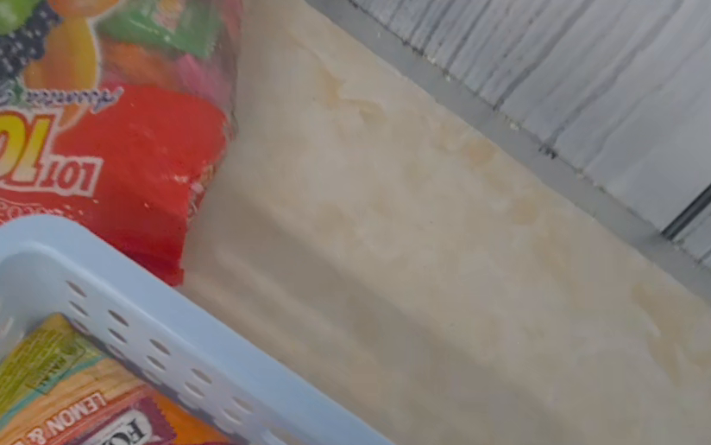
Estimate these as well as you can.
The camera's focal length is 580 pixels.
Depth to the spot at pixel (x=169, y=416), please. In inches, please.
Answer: 6.9 inches.
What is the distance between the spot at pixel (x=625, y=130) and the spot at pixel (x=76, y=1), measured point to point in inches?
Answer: 10.4 inches.
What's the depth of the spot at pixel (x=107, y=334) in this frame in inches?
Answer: 6.9 inches.
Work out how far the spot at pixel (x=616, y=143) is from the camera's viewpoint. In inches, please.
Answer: 13.3 inches.
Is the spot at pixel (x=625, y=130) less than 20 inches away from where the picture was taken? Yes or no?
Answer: Yes.
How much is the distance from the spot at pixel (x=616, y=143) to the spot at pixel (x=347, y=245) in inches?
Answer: 6.0 inches.
